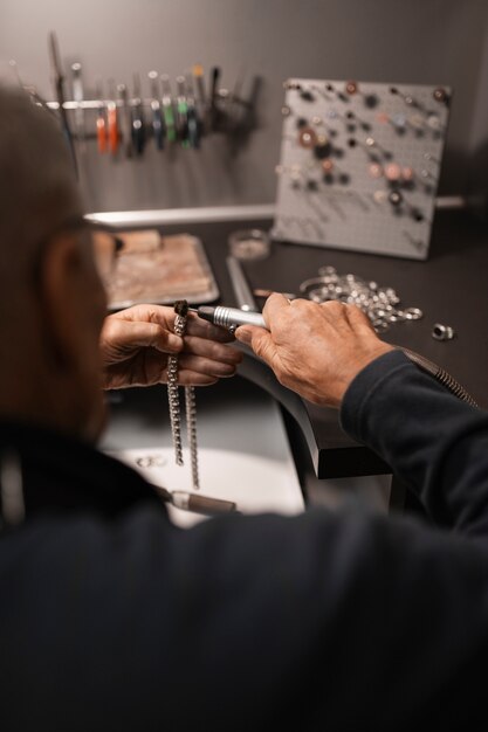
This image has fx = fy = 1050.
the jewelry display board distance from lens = 946 mm
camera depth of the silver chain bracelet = 737 mm
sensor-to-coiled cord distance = 705 mm
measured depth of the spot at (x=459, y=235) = 1010 mm
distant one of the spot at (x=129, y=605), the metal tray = the metal tray
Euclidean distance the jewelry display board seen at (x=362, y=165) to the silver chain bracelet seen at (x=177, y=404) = 333 mm
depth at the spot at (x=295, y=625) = 473 mm
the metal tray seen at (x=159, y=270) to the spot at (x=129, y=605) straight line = 494 mm
